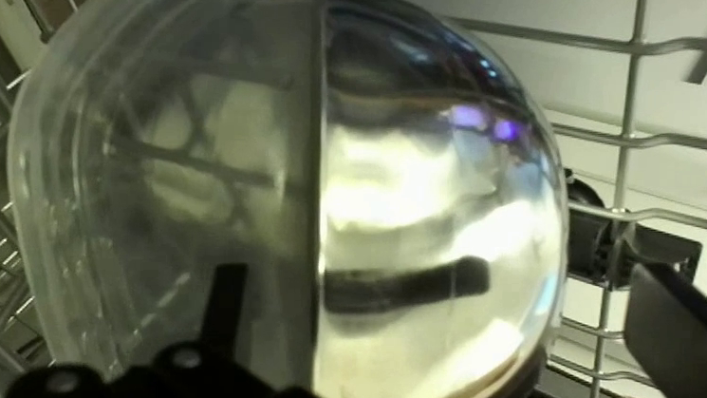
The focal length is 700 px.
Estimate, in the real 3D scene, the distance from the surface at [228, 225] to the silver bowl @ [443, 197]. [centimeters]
Roughly 5.4 cm in a straight line.
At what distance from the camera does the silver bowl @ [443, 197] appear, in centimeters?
Around 17.5 cm.
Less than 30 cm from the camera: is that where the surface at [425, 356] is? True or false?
true
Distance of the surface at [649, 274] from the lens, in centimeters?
Roughly 15.4 cm.
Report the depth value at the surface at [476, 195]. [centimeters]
I'd estimate 18.2 cm.
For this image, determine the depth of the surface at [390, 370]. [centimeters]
The camera is 17.4 cm from the surface at [390, 370].
